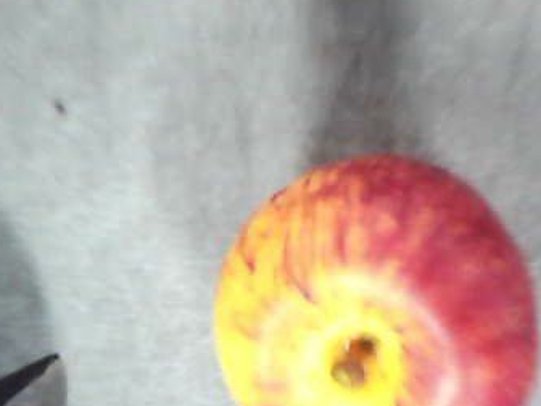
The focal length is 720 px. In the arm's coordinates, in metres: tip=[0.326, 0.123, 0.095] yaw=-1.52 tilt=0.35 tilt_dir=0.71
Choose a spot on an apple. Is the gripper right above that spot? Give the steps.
Apple: pixel (379, 321)
Spot straight below the gripper: (343, 349)
Error right in the picture ≈ 0.007 m
Error up in the picture ≈ 0.007 m
Picture right, in the arm's axes = (cos(yaw), sin(yaw)) = (cos(-1.52), sin(-1.52)) = (0.051, -0.999)
Picture up, in the arm's axes = (-sin(yaw), cos(yaw)) = (0.999, 0.051)
Move = error right · picture right + error up · picture up = 0.007 · (0.051, -0.999) + 0.007 · (0.999, 0.051) = (0.007, -0.007) m
Goal = tip + move = (0.326, 0.123) + (0.007, -0.007) = (0.333, 0.116) m
Length of the move = √(0.007² + (-0.007)²) = 0.010 m
Lined up (within 0.02 m)? 0.010 < 0.02, so yes
